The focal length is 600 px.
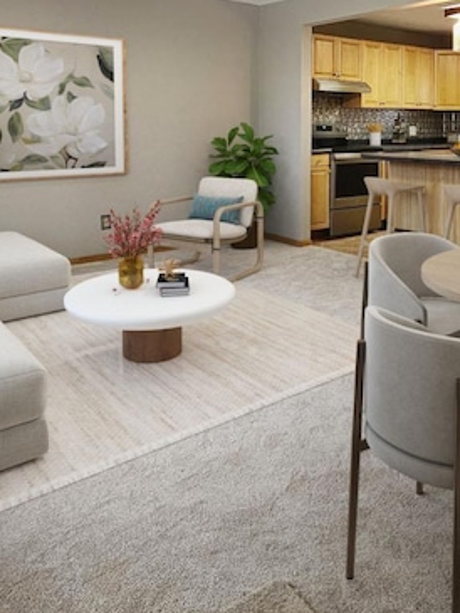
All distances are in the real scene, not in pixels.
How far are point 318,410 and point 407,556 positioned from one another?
0.94 metres

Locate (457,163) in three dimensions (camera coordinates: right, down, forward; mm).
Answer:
(1864, -1159, 4616)

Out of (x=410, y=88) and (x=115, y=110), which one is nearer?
(x=115, y=110)

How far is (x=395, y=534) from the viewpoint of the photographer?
6.78ft

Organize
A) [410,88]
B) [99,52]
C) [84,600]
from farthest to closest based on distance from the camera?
1. [410,88]
2. [99,52]
3. [84,600]

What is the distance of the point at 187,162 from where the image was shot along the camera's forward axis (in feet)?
20.4

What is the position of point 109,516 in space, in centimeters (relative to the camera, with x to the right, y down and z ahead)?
(-36, 64, 229)

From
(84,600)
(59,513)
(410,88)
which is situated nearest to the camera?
(84,600)

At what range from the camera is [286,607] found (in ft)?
5.96

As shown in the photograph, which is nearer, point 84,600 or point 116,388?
point 84,600

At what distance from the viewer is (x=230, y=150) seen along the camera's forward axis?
619 cm

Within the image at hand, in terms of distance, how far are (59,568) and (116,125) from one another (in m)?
4.38

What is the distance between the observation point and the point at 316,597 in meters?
1.85

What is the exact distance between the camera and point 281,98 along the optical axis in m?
6.06

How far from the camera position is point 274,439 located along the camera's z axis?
2.66 metres

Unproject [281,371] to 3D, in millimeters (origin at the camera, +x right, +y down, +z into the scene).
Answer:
(286, 304, 3275)

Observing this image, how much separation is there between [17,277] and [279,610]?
9.78 ft

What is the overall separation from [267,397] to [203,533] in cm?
93

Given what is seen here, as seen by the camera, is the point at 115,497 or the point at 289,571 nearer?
the point at 289,571

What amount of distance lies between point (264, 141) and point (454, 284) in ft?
15.3

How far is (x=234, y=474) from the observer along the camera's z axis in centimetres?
245

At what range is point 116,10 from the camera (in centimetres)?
537

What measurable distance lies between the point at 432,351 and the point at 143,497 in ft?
4.24
